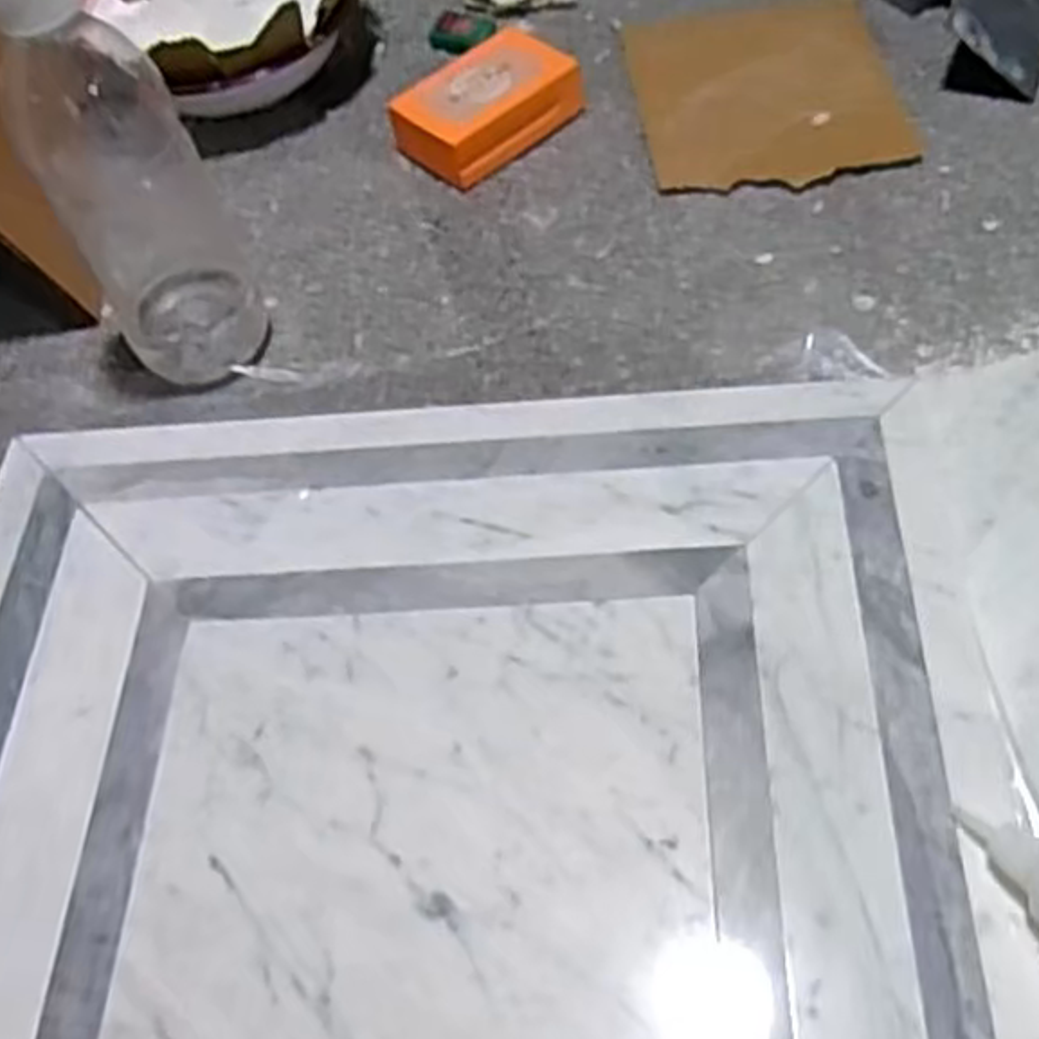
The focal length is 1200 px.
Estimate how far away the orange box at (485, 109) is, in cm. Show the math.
Edges: (407, 158), (569, 54)
True span ≈ 10.6 cm
Apparent span = √((569 − 407)² + (158 − 54)²) = 193 px
Depth = focal length × true span / apparent span = 1200 × 10.6 / 193 = 65.9 cm
